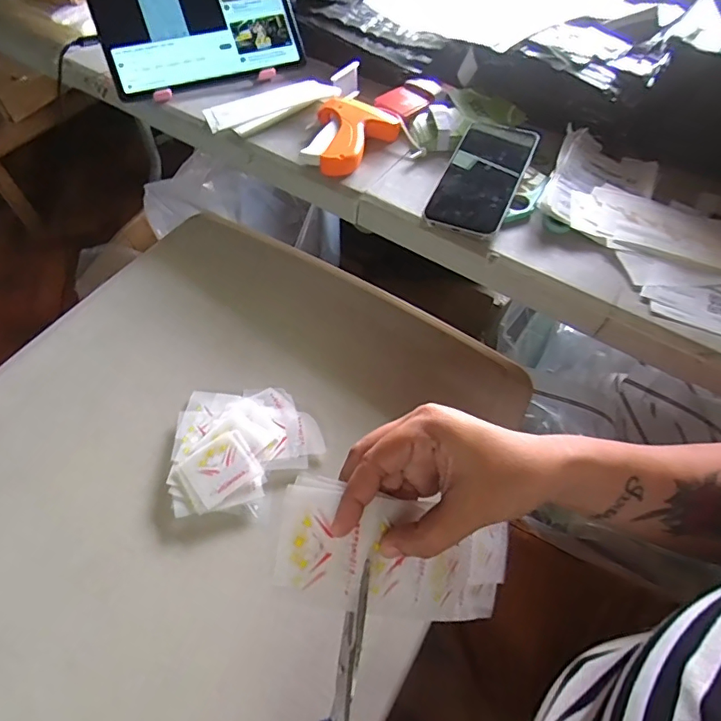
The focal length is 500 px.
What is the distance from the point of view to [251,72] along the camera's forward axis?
0.637 meters

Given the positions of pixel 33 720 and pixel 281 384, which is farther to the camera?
pixel 281 384

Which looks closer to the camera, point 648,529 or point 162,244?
point 648,529

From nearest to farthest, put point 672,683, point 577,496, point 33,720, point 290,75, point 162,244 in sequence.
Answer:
point 672,683, point 577,496, point 33,720, point 162,244, point 290,75

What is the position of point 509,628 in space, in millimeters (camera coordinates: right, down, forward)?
(138, 250, 481)

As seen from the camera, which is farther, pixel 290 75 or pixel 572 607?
pixel 290 75

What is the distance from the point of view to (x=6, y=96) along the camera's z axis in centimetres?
108.8

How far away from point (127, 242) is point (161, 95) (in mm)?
476

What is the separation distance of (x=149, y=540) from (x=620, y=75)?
26.41 inches

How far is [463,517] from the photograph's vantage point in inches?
11.14

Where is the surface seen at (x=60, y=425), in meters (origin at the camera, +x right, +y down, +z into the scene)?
(-0.283, 0.061, 0.463)

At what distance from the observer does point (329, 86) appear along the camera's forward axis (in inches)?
23.92

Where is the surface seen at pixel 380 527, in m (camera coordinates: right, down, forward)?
(0.011, 0.098, 0.299)

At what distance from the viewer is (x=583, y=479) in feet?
1.006

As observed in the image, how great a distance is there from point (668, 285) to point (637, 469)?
0.726ft

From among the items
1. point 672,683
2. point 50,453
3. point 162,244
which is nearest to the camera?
point 672,683

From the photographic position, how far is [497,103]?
0.595m

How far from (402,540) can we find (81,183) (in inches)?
56.77

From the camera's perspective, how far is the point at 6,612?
382mm

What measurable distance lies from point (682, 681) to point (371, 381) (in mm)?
316

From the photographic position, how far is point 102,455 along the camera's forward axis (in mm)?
449

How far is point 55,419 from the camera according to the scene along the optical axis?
46.6 cm

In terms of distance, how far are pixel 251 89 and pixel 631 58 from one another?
1.511 feet
